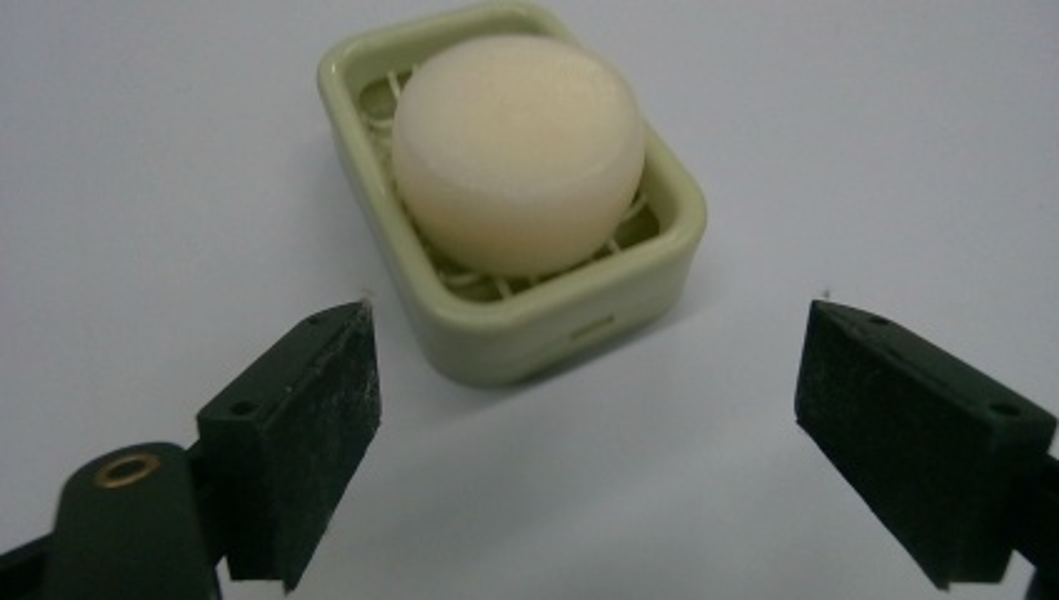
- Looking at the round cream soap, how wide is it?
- 2.6 inches
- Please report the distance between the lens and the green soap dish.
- 5.5 inches
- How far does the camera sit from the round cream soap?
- 5.3 inches
